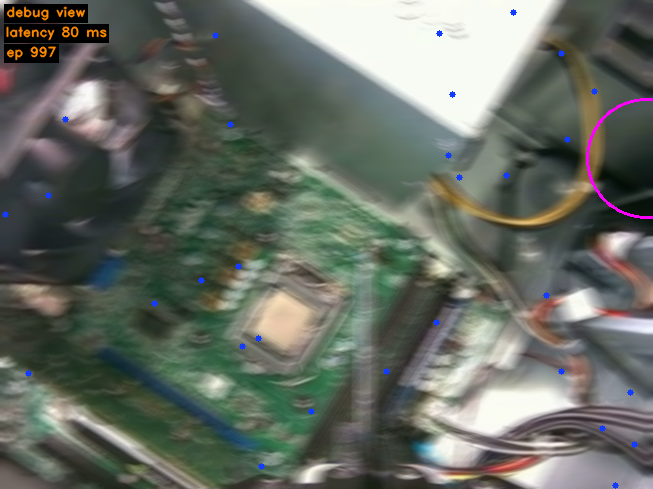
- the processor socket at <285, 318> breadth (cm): 5.0
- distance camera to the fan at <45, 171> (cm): 16.7
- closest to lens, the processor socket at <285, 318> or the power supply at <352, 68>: power supply
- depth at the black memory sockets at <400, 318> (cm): 28.0
